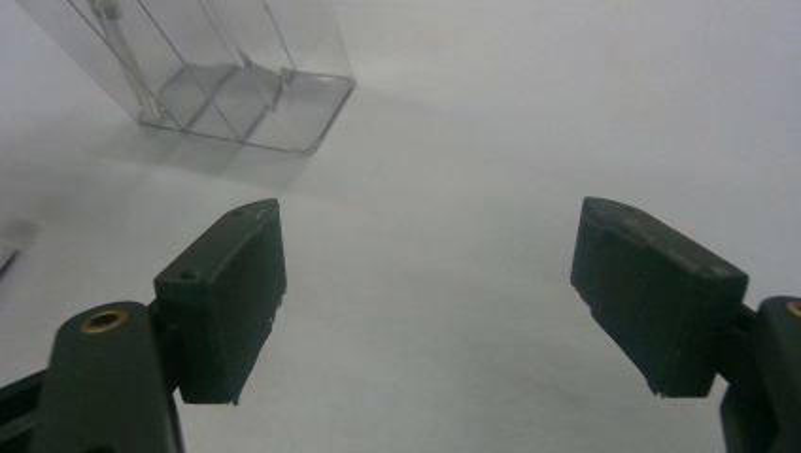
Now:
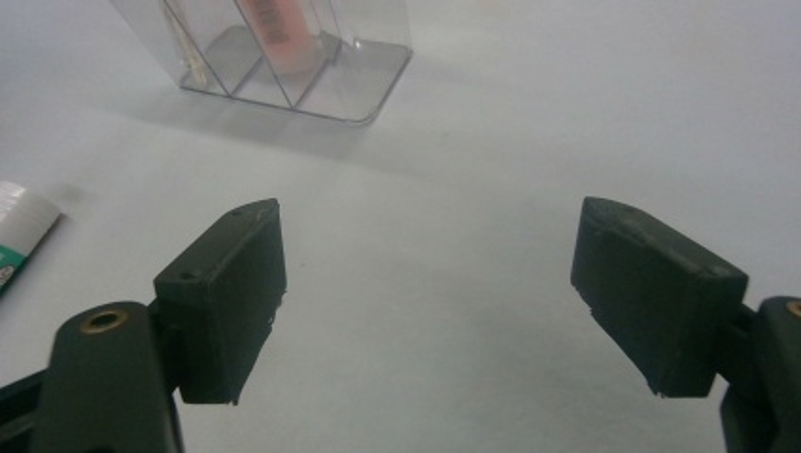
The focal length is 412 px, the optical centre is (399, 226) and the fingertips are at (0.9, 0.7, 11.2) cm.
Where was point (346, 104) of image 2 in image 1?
[291, 135]
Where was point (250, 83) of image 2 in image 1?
[202, 118]
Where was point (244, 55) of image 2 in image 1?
[192, 93]
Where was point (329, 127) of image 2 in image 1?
[275, 157]
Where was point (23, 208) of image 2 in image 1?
out of view
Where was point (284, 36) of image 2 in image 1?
[231, 74]
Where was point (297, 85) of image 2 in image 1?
[245, 119]
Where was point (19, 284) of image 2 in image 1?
out of view
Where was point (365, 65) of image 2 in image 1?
[309, 97]
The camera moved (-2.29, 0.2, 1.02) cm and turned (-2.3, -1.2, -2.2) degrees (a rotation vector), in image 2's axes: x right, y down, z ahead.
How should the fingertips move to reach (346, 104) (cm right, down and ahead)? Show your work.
Match in image 1: (291, 135)
Lens distortion: small
With the camera's turn undone = (291, 135) rotated by (2.3, 1.2, 2.2) degrees = (303, 114)
Parallax in x = 303 − 346 = -43 px
Pixels from centre = 303 − 399 = -96 px
Depth = (focal length × move right − pixels from centre × move ahead) / parallax = (412 × (-2.29) − (-96) × 1.02) / (-43) = (-943.48 − (-97.92)) / (-43) = -845.56 / (-43) = 19.7 cm
Right of the camera = (x − centre x) × depth / focal length = (346 − 399) × 19.7 / 412 = -2.5 cm
Down from the camera = (y − centre y) × depth / focal length = (104 − 226) × 19.7 / 412 = -5.8 cm
Offset = (right, down, depth) − fingertips = (-2.5, -5.8, 19.7) − (0.9, 0.7, 11.2) = (-3.4, -6.5, 8.5) cm
Is that point where the fingertips would close? no
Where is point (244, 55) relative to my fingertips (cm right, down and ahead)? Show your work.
Match in image 1: (192, 93)
Lens distortion: small
With the camera's turn undone = (192, 93) rotated by (2.3, 1.2, 2.2) degrees = (205, 68)
Parallax in x = 205 − 244 = -39 px
Pixels from centre = 205 − 399 = -194 px
Depth = (focal length × move right − pixels from centre × move ahead) / parallax = (412 × (-2.29) − (-194) × 1.02) / (-39) = (-943.48 − (-197.88)) / (-39) = -745.6 / (-39) = 19.1 cm
Right of the camera = (x − centre x) × depth / focal length = (244 − 399) × 19.1 / 412 = -7.2 cm
Down from the camera = (y − centre y) × depth / focal length = (55 − 226) × 19.1 / 412 = -7.9 cm
Offset = (right, down, depth) − fingertips = (-7.2, -7.9, 19.1) − (0.9, 0.7, 11.2) = (-8.1, -8.6, 7.9) cm
Is that point where the fingertips would close? no
